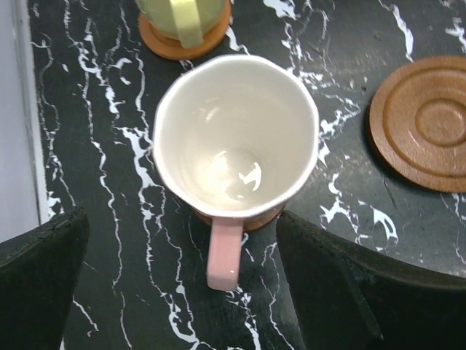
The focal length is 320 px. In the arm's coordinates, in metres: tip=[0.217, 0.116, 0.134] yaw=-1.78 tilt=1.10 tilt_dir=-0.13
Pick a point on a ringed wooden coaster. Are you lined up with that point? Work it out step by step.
Ringed wooden coaster: pixel (435, 107)
Going straight down, the gripper lands at: (206, 230)
Offset right in the picture ≈ 0.185 m
Offset up in the picture ≈ 0.092 m
Picture right, in the arm's axes = (cos(yaw), sin(yaw)) = (cos(-1.78), sin(-1.78)) = (-0.208, -0.978)
Picture up, in the arm's axes = (-sin(yaw), cos(yaw)) = (0.978, -0.208)
Move = offset right × picture right + offset up × picture up = 0.185 × (-0.208, -0.978) + 0.092 × (0.978, -0.208) = (0.051, -0.200) m
Goal = tip + move = (0.217, 0.116) + (0.051, -0.200) = (0.268, -0.084) m
Length of the move = √(0.051² + (-0.200)²) = 0.206 m
Lined up (within 0.02 m)? 0.206 ≥ 0.02, so no
